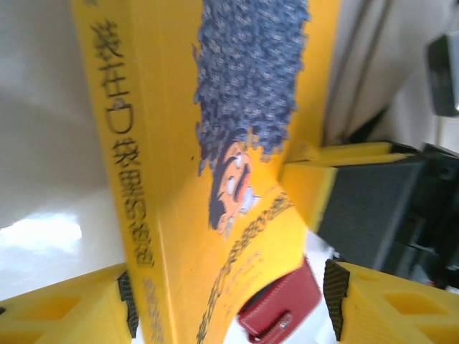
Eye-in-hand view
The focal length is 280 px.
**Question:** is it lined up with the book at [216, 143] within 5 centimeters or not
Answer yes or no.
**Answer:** yes

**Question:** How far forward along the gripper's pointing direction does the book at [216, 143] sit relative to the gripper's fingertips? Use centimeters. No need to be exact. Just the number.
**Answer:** 3

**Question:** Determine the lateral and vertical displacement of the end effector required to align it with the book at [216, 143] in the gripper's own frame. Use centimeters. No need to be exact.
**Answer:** left: 1 / up: 4

